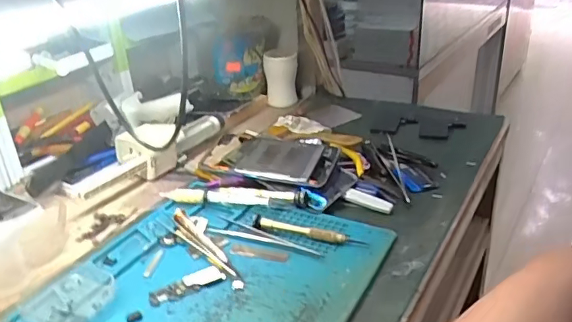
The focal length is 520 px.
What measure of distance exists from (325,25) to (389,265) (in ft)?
1.82

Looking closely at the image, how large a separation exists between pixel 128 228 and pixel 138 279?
0.08 m

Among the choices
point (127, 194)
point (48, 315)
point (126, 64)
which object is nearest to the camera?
point (48, 315)

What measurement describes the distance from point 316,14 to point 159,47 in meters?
0.26

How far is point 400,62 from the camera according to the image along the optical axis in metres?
1.41

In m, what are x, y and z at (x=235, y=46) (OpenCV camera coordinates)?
(-0.076, -0.173, 0.778)

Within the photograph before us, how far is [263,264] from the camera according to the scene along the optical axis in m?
0.47

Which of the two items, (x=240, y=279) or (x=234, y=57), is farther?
(x=234, y=57)

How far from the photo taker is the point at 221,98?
843 millimetres

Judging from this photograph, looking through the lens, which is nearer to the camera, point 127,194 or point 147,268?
point 147,268

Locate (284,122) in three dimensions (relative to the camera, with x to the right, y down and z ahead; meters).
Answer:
(-0.002, -0.055, 0.736)

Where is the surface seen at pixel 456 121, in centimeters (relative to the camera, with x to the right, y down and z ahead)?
(23.4, -5.4, 70.8)

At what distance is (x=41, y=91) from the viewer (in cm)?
64.9

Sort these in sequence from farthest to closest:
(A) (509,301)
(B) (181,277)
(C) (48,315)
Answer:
(B) (181,277), (C) (48,315), (A) (509,301)

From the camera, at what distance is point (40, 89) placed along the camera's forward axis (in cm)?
64.3

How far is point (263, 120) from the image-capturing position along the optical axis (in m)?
0.80

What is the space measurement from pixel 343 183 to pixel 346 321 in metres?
0.18

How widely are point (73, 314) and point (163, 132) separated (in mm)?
292

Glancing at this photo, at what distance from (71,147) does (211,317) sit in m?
0.37

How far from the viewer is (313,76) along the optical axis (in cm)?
88.1

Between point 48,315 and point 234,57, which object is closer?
point 48,315

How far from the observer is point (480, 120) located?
70.5 centimetres

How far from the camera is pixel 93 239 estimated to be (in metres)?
0.53
